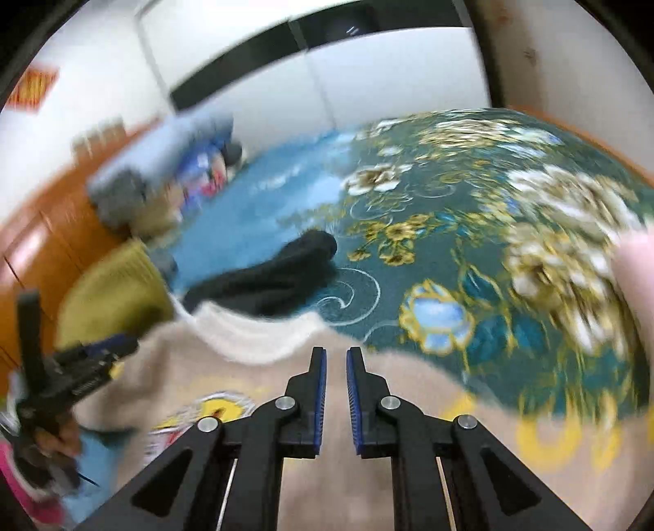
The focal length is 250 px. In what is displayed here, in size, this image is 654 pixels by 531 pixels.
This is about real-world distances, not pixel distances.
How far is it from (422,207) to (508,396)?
0.294 metres

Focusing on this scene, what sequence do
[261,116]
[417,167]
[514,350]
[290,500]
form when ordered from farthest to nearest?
[261,116] → [417,167] → [514,350] → [290,500]

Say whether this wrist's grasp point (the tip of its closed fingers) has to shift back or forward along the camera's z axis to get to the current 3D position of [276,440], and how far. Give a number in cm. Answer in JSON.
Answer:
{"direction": "back", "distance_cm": 6.7}

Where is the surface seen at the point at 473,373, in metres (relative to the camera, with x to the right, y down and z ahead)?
(0.111, 0.067, 0.166)

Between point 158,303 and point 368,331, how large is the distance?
0.277m

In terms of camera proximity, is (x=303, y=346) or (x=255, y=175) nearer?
(x=303, y=346)

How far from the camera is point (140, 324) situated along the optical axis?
11.14 inches

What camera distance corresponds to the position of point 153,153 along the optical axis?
0.645m

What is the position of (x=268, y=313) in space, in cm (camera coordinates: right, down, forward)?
(-7.2, 2.9, 28.2)

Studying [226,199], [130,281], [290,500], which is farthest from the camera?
[226,199]

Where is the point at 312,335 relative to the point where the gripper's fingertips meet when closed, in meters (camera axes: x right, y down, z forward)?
(-0.019, 0.007, 0.094)

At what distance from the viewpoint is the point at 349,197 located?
1.502 feet

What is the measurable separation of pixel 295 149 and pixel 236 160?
0.360m

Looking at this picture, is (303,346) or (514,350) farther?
(303,346)

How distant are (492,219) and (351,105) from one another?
140.2 cm

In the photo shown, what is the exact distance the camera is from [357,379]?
94mm

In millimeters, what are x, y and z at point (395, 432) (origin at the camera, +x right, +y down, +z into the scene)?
(20, 45, 67)

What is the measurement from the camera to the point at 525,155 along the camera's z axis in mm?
392

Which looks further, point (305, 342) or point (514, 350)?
point (305, 342)

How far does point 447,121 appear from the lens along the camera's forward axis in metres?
0.736

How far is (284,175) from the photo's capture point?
73.3cm

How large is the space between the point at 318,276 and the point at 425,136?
64.2cm

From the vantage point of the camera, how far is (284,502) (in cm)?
13.3

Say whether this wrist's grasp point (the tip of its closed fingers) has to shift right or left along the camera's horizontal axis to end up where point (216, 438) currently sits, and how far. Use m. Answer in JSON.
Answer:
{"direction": "left", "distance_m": 0.035}

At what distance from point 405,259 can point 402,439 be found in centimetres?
24.7

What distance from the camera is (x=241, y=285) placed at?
0.898ft

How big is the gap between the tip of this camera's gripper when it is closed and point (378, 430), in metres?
0.062
